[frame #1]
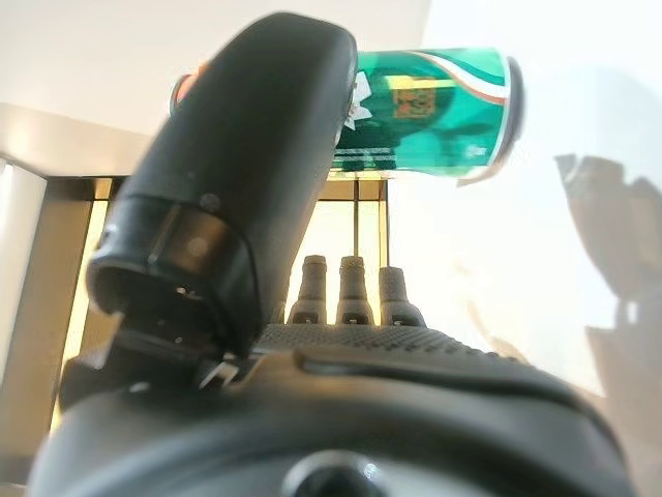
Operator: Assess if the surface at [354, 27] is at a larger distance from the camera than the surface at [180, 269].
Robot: yep
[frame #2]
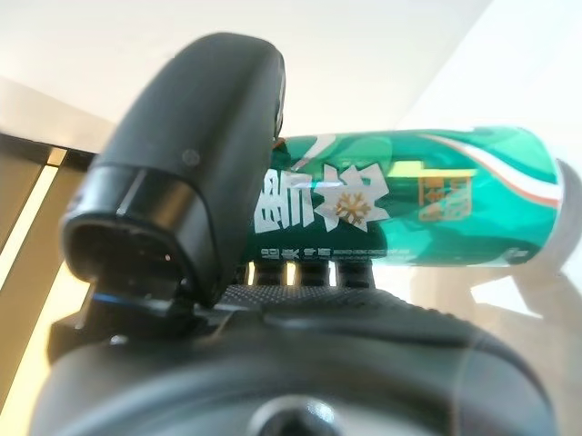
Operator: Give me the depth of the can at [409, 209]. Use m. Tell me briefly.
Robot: Depth: 0.081 meters.
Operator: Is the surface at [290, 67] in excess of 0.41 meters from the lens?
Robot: nope
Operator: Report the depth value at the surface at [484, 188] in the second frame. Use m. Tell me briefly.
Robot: That's 0.082 meters.
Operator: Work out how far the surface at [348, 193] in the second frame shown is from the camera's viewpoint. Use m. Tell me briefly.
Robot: Roughly 0.080 meters from the viewpoint.
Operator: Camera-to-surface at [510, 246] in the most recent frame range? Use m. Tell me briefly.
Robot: 0.084 meters from the camera.
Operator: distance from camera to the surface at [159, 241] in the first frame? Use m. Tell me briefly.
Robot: Roughly 0.045 meters from the viewpoint.
